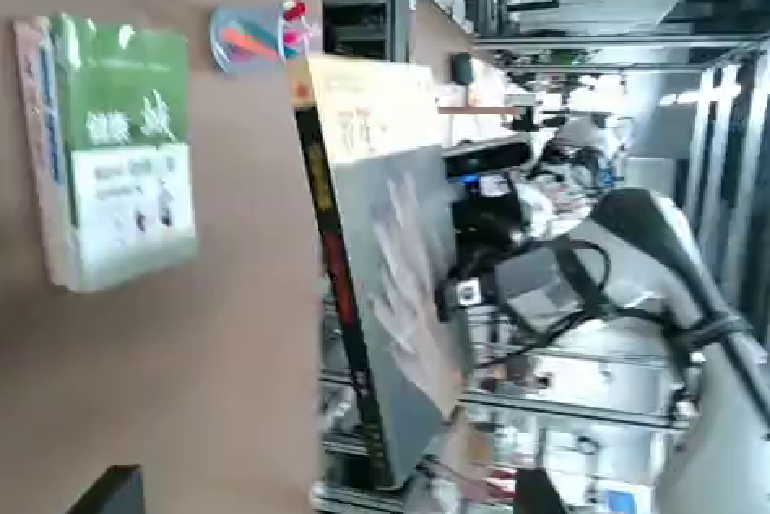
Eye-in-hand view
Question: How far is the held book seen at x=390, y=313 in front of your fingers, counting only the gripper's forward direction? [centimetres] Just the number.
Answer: 22.5

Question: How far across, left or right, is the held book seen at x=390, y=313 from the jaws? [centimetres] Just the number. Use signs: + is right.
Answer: 1.9

